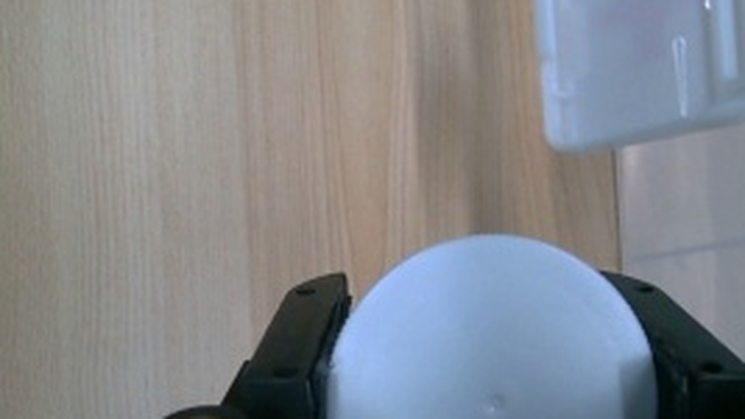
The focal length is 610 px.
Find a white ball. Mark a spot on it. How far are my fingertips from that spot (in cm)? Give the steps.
Where the fingertips would meet: at (465, 323), depth ≈ 11.2 cm
White ball: at (495, 381), depth ≈ 7.7 cm
Ahead = object depth - fingertip depth = 7.7 - 11.2 = -3.5 cm
Right of the fingertips ≈ 0.1 cm
Down from the fingertips ≈ 0.5 cm
Straight-line distance = √(ahead² + right² + down²) = √((-3.5)² + 0.1² + 0.5²) = 3.5 cm
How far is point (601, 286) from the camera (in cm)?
8.0
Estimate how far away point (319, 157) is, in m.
0.20
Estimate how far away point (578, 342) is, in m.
0.08
